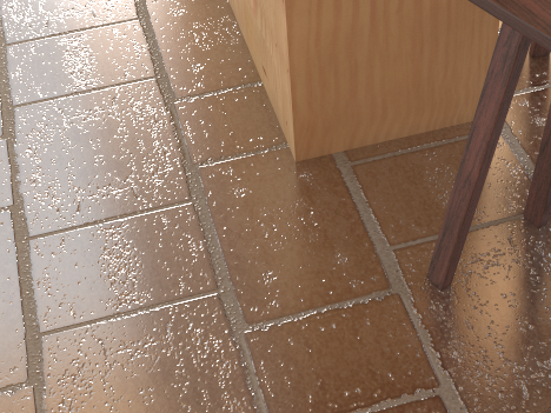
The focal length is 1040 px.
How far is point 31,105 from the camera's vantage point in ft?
9.54

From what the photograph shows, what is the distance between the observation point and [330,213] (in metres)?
2.55

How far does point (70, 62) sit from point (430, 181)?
44.6 inches

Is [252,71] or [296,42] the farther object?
[252,71]

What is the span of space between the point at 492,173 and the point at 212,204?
2.31ft

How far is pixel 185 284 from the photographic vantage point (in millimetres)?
2424

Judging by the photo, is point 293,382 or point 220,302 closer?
point 293,382

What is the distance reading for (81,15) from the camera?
10.5 ft

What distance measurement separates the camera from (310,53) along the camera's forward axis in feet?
8.03

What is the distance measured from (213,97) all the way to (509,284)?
0.99 m

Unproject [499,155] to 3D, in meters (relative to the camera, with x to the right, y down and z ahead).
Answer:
(0.57, -0.13, 2.66)

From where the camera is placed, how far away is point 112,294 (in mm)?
2416

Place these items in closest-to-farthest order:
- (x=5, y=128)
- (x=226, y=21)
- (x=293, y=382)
(x=293, y=382), (x=5, y=128), (x=226, y=21)

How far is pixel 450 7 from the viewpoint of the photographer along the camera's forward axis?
2.46 metres

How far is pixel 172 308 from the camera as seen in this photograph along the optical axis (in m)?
2.38

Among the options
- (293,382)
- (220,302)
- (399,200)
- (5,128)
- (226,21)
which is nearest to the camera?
(293,382)

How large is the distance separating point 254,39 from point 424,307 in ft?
3.13

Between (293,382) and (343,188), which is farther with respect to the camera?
(343,188)

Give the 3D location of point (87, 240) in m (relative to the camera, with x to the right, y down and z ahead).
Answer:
(-0.45, 0.08, 2.54)

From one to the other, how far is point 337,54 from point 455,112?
416 mm

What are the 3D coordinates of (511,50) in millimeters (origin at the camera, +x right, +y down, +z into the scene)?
(418, -277, 1829)

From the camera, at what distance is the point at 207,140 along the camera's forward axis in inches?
109

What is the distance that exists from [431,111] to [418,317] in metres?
0.62
